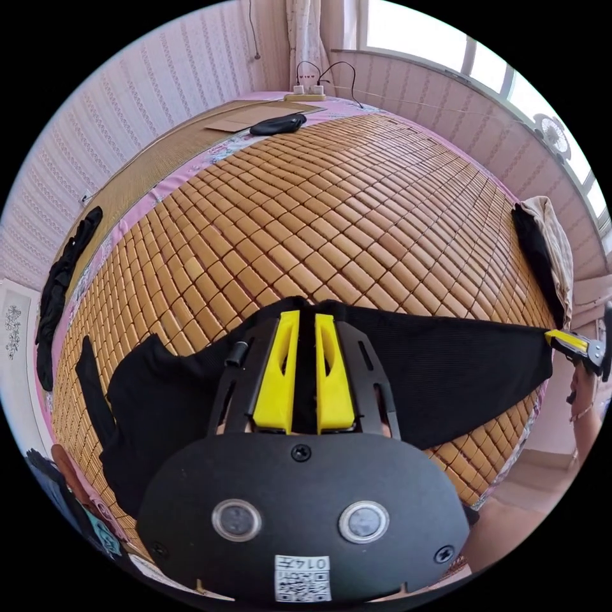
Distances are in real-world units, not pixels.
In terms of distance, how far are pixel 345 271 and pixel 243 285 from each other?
127 mm

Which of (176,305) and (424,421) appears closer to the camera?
(424,421)

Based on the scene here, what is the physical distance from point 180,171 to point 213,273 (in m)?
0.379

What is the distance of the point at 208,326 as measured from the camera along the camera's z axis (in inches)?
7.87

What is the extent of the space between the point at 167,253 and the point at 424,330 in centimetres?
39.0

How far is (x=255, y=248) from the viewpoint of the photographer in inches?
8.94

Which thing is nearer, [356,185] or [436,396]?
[436,396]

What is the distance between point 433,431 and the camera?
0.461 feet

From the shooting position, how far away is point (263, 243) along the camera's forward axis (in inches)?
9.02

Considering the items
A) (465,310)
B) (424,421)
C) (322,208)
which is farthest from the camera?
(322,208)

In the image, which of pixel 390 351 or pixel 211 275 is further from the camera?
pixel 211 275

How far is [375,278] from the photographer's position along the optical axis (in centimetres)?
20.9

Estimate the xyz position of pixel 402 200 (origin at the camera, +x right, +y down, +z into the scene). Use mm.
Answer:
(157, -185, 242)

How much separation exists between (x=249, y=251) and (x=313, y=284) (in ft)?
0.323

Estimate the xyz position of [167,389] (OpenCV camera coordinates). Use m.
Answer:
(-0.169, 0.093, 0.163)

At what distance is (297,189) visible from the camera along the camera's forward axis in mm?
258

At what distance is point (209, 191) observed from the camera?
0.891ft

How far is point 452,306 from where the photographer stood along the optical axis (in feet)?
0.628

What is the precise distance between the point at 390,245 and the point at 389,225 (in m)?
0.036

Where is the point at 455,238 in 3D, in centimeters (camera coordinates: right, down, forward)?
(24.1, -12.0, 22.2)

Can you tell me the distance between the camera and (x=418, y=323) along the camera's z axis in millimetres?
179

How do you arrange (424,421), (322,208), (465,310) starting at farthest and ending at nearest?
(322,208)
(465,310)
(424,421)

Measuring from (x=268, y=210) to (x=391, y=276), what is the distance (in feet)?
0.664
